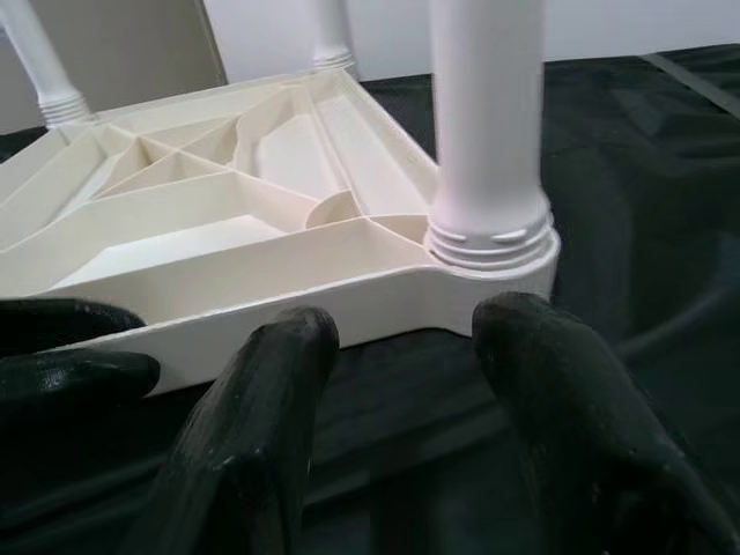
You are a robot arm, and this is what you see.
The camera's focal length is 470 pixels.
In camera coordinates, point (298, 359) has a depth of 7.4 cm.
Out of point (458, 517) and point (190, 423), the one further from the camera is point (458, 517).
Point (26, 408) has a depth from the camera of 13.6 cm.
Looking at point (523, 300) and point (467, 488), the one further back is point (467, 488).
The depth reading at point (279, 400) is 6.4 cm.
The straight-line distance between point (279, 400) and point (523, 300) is 5.1 cm.
